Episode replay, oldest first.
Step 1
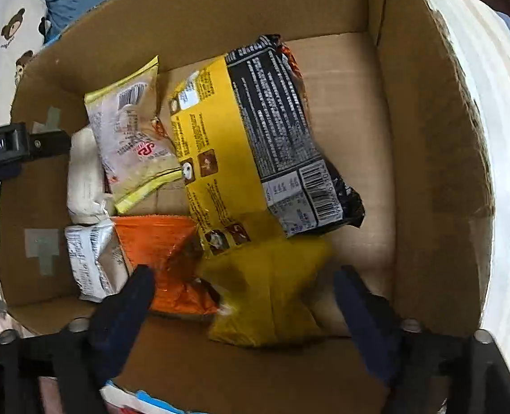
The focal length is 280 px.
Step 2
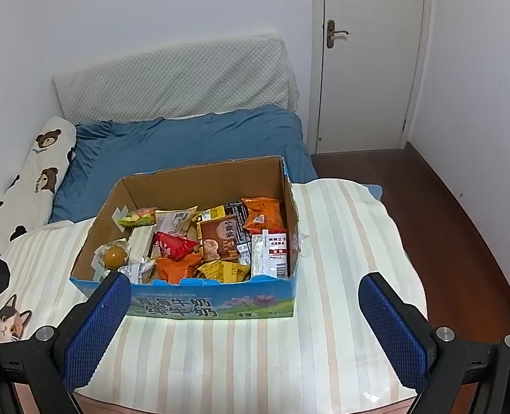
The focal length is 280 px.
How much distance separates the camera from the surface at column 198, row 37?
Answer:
53.0 inches from the camera.
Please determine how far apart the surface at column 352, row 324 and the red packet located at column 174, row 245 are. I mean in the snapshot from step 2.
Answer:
About 13.3 inches, straight-line.
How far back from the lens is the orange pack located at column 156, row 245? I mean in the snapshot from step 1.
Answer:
The camera is 8.0 inches from the orange pack located at column 156, row 245.
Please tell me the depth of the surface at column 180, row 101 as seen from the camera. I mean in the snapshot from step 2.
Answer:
The depth is 59.2 inches.
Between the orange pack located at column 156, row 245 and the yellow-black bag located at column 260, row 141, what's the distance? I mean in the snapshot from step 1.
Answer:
About 4.3 inches, straight-line.
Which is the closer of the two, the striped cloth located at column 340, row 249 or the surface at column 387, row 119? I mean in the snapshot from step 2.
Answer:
The striped cloth located at column 340, row 249.
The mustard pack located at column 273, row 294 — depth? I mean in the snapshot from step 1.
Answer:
Estimated at 6.8 inches.
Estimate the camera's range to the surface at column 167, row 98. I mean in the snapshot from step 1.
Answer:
That's 8.7 inches.
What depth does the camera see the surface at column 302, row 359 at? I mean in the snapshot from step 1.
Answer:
Approximately 6.4 inches.
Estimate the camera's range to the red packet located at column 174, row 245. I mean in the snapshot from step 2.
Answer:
19.2 inches from the camera.
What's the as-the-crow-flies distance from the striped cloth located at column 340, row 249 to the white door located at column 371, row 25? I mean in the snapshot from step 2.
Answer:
I get 62.3 inches.
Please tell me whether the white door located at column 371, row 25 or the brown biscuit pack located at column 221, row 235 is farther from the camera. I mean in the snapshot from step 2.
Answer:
The white door is further.
